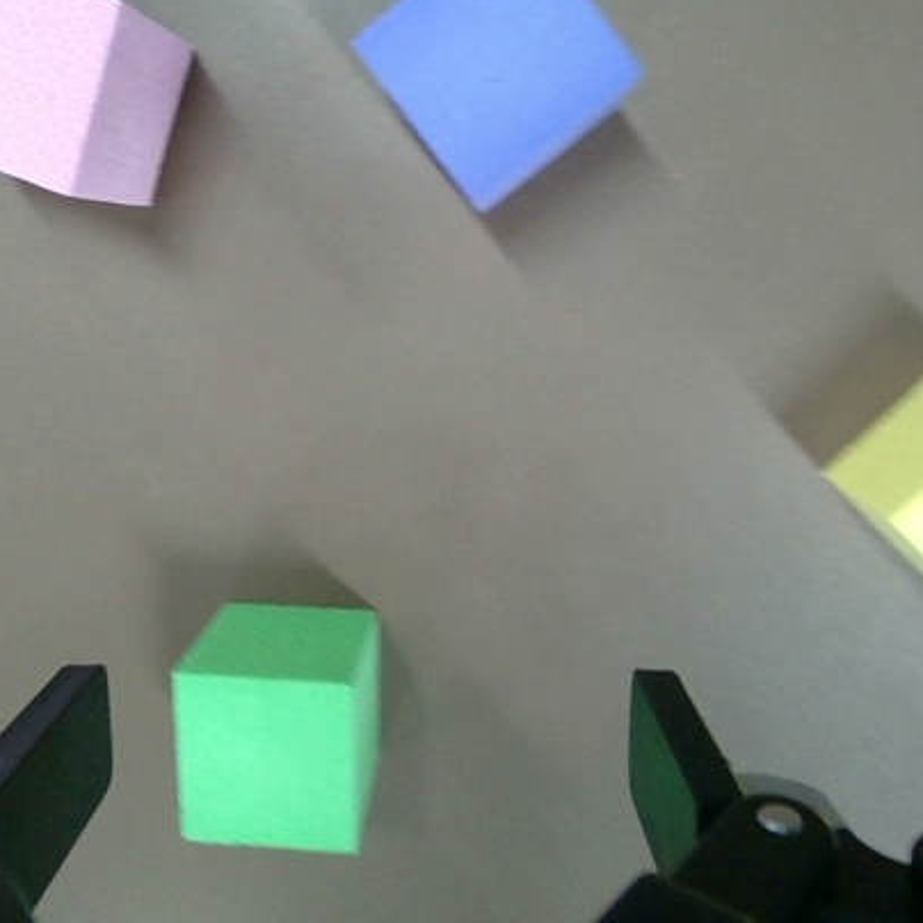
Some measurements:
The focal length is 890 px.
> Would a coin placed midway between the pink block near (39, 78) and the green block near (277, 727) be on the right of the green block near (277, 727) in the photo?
no
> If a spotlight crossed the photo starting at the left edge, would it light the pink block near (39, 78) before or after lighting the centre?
before
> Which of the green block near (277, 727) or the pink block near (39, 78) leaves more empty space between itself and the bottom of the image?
the pink block
